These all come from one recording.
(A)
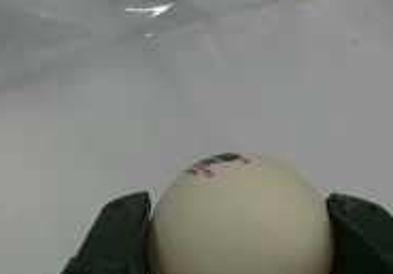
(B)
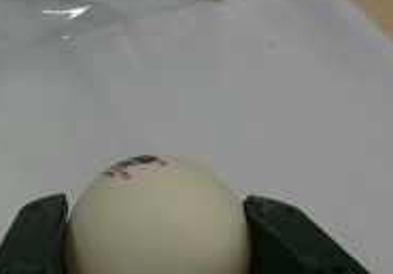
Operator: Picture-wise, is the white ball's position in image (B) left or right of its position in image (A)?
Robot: Left
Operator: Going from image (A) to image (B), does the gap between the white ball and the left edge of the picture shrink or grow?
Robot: Shrink
